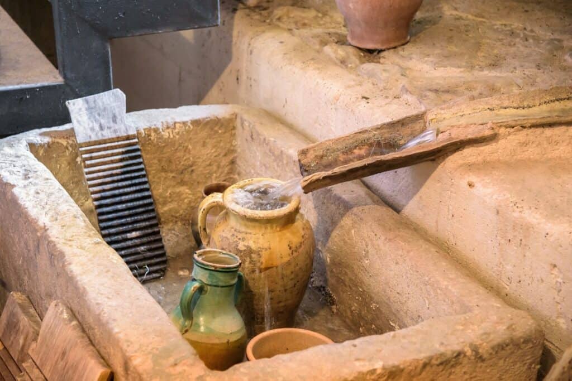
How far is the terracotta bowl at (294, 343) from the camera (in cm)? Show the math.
Edge pixels: (246, 357), (329, 338)
Actual size ≈ 27.3 cm
Size in the image = √((329 - 246)² + (357 - 338)²) = 85 px
Focal length ≈ 780 px
Distance = focal length · actual size / size in the image = 780 · 27.3 / 85 = 250.5 cm
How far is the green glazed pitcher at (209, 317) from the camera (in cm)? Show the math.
Edge pixels: (203, 248), (212, 370)
Actual size ≈ 37.6 cm
Size in the image = √((212 - 203)² + (370 - 248)²) = 122 px
Distance = focal length · actual size / size in the image = 780 · 37.6 / 122 = 240.4 cm
